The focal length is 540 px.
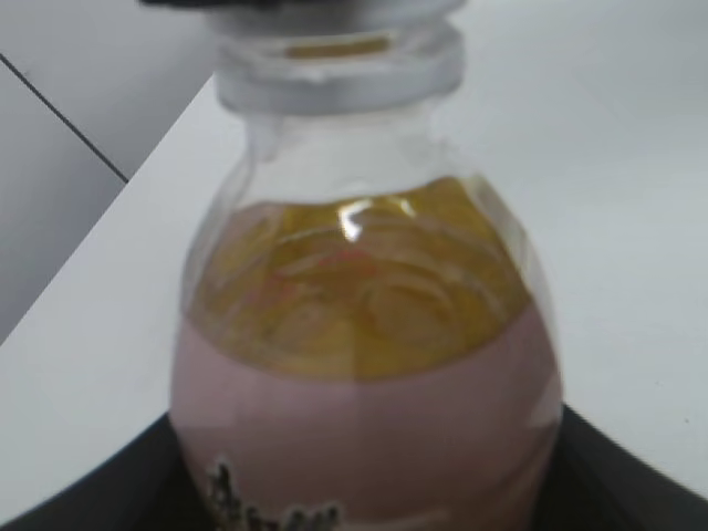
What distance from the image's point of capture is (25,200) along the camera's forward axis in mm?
496

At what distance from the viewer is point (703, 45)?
305 mm

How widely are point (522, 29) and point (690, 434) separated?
0.283 meters

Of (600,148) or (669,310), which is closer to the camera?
(669,310)

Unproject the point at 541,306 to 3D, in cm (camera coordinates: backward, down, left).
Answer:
(-24.7, 2.7, -8.5)

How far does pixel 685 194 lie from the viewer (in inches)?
10.03

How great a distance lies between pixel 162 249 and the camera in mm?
382

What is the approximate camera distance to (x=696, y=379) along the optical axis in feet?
0.675

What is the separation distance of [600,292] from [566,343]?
2.9cm

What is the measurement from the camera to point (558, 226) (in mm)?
270

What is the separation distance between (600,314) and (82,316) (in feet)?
1.044

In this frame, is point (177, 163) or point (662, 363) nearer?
point (662, 363)

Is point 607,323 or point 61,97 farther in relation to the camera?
point 61,97

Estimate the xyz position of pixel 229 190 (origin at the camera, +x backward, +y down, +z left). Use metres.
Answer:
(-0.389, -0.040, 0.088)

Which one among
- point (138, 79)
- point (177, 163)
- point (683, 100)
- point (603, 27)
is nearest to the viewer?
point (683, 100)

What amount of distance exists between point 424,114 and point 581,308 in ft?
0.588

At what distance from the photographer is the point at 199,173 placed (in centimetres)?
42.3

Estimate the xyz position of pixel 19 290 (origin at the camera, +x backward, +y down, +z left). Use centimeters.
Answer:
(-52.2, 4.1, 31.7)

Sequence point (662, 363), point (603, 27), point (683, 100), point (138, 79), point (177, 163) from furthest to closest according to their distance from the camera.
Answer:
point (138, 79) > point (177, 163) > point (603, 27) > point (683, 100) > point (662, 363)

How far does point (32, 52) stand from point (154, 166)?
155 mm

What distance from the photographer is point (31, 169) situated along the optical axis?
1.621 feet

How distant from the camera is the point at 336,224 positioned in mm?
331
